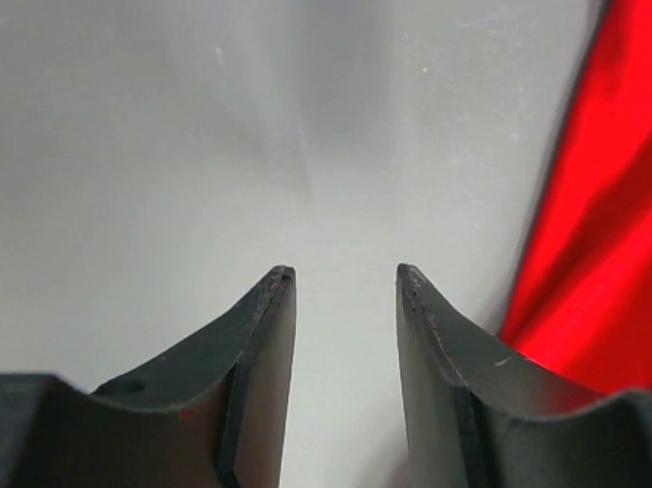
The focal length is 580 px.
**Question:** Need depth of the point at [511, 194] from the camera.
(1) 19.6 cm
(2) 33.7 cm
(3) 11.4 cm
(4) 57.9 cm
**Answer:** (1) 19.6 cm

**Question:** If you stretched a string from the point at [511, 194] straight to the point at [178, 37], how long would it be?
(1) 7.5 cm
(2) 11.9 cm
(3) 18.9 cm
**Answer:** (2) 11.9 cm

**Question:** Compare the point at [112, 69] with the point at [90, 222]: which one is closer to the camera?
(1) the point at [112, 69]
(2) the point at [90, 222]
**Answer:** (1) the point at [112, 69]

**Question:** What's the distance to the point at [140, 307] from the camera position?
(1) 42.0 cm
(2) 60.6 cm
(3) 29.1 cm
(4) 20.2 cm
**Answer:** (4) 20.2 cm

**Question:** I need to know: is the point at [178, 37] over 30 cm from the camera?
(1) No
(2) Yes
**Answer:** (1) No

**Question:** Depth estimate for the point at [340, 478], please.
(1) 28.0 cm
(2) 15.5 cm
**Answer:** (1) 28.0 cm

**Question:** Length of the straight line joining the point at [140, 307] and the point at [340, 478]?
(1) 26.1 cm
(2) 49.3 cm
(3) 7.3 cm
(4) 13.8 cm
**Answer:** (4) 13.8 cm

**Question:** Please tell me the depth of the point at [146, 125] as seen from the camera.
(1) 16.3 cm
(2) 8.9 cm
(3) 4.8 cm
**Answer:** (1) 16.3 cm

